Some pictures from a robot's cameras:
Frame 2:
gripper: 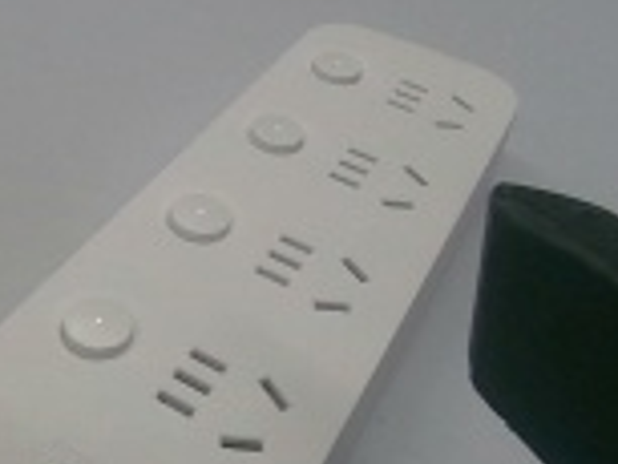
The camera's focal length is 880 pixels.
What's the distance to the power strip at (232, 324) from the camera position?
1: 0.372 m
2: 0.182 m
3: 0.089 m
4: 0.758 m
2

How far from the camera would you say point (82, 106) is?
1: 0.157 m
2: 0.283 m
2

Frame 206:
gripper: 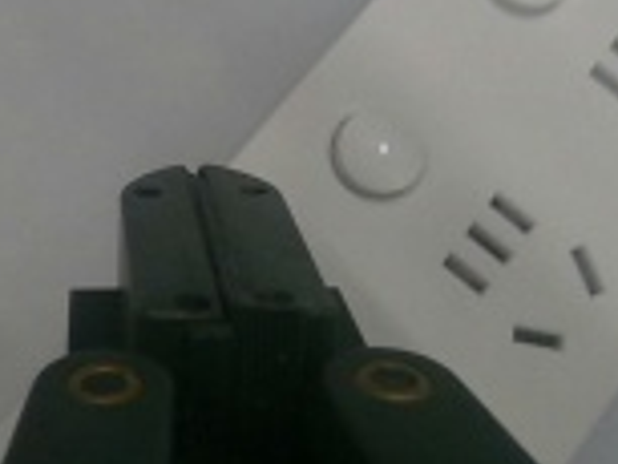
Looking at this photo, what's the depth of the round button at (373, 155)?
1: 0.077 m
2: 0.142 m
2

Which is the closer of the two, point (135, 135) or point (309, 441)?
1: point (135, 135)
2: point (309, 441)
2

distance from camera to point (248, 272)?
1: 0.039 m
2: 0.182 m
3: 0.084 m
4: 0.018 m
3

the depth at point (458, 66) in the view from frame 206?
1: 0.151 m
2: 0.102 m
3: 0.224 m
1

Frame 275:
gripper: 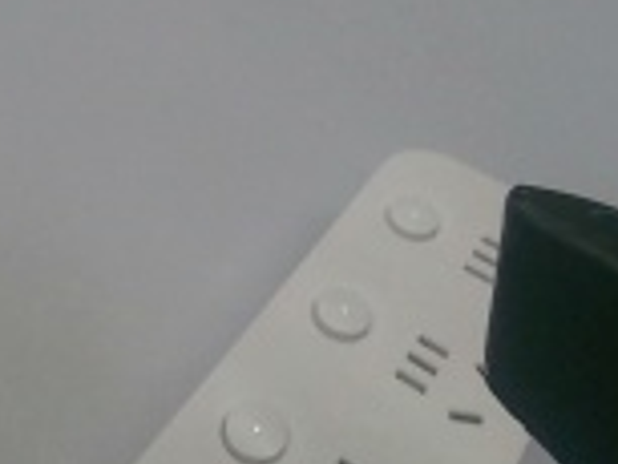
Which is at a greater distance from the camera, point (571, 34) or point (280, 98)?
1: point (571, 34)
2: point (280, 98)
1

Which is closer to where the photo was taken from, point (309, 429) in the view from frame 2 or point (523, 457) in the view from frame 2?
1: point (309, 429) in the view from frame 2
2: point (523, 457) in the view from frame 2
1

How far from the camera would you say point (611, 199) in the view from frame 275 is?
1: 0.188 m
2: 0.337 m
2

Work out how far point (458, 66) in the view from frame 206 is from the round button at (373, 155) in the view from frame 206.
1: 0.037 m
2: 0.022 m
2

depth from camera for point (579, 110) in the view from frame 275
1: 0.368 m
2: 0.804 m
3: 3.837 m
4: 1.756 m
1

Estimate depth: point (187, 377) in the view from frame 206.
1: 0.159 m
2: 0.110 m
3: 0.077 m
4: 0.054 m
3

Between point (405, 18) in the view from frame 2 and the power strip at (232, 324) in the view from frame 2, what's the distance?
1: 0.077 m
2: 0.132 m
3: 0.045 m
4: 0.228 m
4

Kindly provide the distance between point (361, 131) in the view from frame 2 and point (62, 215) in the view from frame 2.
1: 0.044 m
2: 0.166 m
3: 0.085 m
3

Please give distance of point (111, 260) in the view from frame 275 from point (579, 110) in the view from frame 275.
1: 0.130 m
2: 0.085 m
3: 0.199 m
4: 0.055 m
3

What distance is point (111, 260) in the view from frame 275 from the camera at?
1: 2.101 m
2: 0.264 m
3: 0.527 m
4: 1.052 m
2

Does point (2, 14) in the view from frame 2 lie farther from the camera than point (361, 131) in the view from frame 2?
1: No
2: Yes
2

